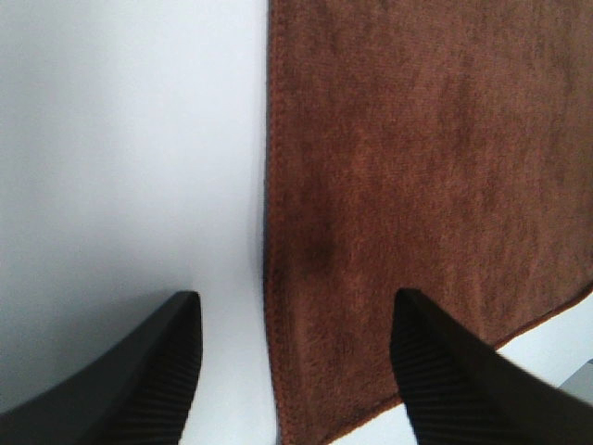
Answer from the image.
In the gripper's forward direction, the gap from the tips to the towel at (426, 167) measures 7.5 centimetres.
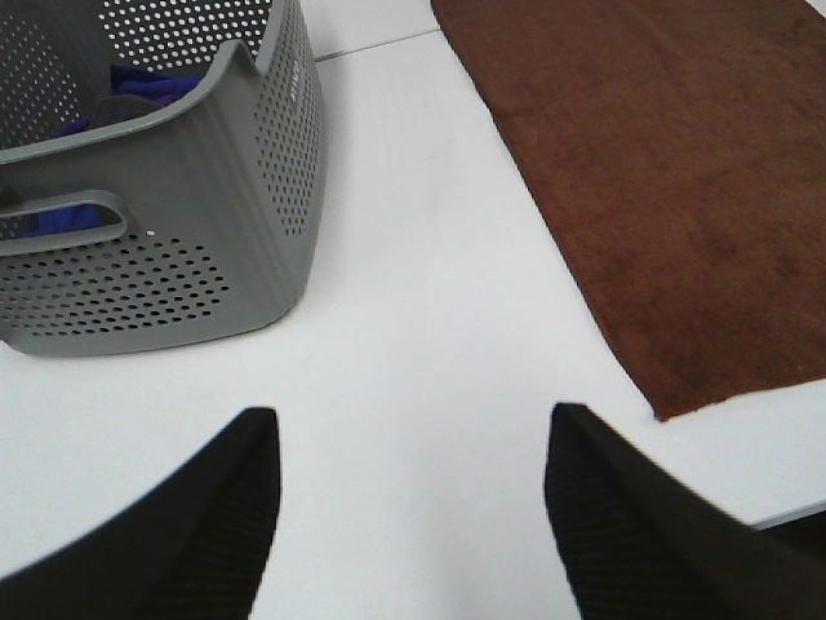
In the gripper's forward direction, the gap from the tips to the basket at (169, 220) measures 24.9 centimetres.
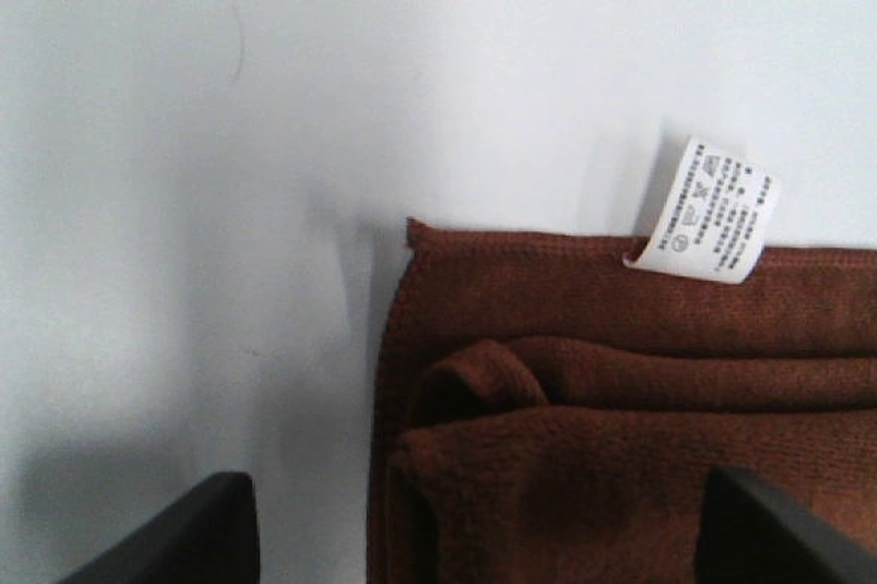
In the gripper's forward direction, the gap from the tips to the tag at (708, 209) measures 5.4 centimetres.
